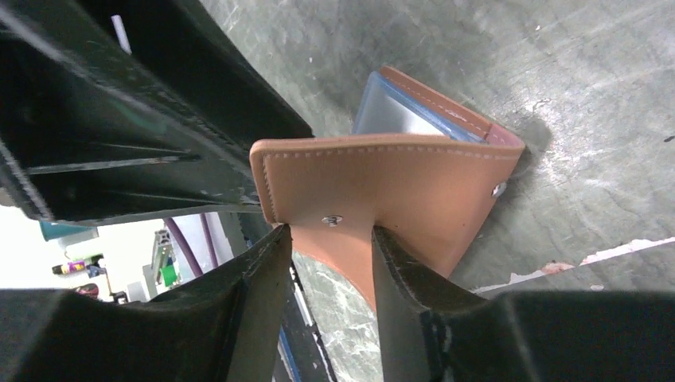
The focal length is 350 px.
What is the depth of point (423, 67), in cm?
14.1
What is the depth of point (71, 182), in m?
0.12
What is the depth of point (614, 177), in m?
0.10
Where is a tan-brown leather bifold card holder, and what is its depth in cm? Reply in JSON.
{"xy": [408, 177], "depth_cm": 11.2}
